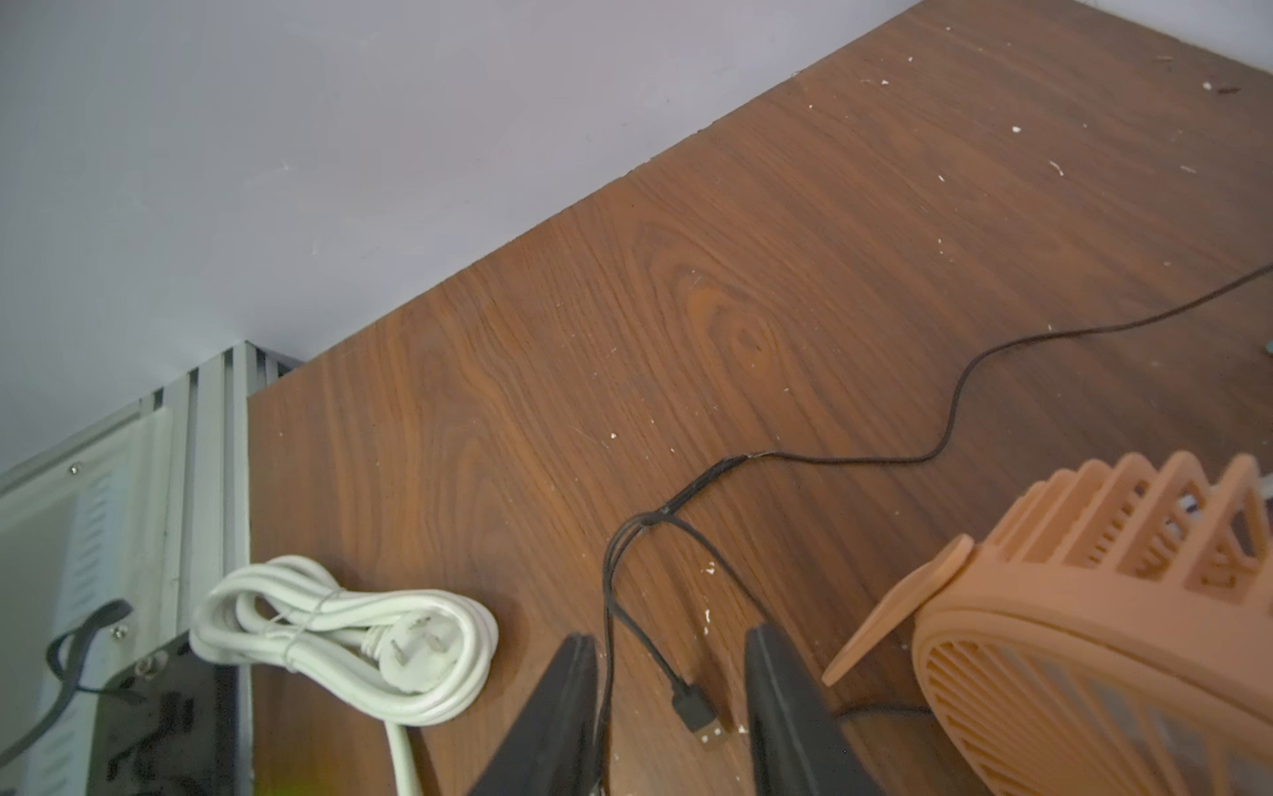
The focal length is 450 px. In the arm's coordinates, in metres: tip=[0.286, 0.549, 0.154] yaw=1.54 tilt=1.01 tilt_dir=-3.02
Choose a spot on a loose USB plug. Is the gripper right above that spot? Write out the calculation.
Loose USB plug: at (701, 721)
Spot straight below the gripper: (714, 668)
Offset right in the picture ≈ -0.006 m
Offset up in the picture ≈ -0.019 m
Picture right, in the arm's axes = (cos(yaw), sin(yaw)) = (cos(1.54), sin(1.54)) = (0.031, 1.000)
Picture up, in the arm's axes = (-sin(yaw), cos(yaw)) = (-1.000, 0.031)
Move = offset right × picture right + offset up × picture up = -0.006 × (0.031, 1.000) + (-0.019) × (-1.000, 0.031) = (0.019, -0.007) m
New position = tip + move = (0.286, 0.549) + (0.019, -0.007) = (0.305, 0.542) m
Length of the move = √(0.019² + (-0.007)²) = 0.02025 m
Lined up (within 0.02 m)? 0.02025 ≥ 0.02, so no
